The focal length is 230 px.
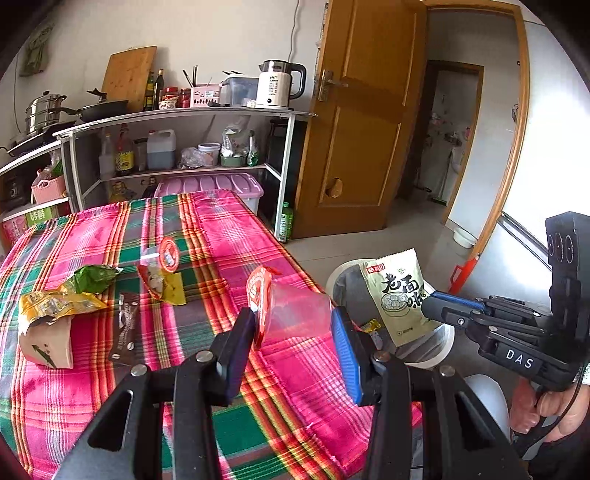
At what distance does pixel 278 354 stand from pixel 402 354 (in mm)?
333

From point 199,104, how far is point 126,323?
3.332 feet

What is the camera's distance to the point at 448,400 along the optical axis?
0.045 metres

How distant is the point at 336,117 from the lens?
1000mm

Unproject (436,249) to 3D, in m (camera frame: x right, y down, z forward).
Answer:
(1.206, -0.042, 1.617)

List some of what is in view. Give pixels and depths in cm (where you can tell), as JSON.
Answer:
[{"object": "brown paper bag", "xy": [46, 342]}, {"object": "bin", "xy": [337, 275], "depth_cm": 37.5}, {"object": "green wrapper", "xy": [94, 277]}, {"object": "plaid tablecloth", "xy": [221, 229], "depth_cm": 36.5}, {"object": "yellow bag", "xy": [55, 305]}, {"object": "dark wrapper", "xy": [125, 329], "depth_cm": 17.3}]

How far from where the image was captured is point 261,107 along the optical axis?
815 millimetres

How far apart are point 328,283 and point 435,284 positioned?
46.99 inches

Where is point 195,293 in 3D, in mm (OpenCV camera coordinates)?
(-110, 46, 243)

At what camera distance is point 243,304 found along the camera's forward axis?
24.2 cm

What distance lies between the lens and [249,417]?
142 mm

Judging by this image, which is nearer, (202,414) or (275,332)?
(202,414)

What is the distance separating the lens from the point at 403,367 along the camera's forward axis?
0.209 ft

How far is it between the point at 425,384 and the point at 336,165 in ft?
4.124

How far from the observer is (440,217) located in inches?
91.99

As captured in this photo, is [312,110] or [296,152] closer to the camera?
[312,110]

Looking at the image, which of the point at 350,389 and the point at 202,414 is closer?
the point at 202,414

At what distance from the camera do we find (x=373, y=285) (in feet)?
0.588
